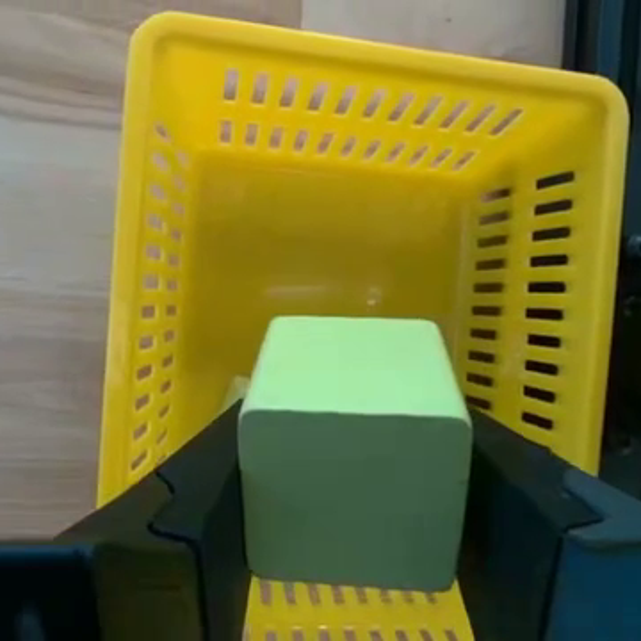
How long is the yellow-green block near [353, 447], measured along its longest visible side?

Probably 1.7 inches.

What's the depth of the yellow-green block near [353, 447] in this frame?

Maybe 2.9 inches.

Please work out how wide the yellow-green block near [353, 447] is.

About 1.2 inches across.

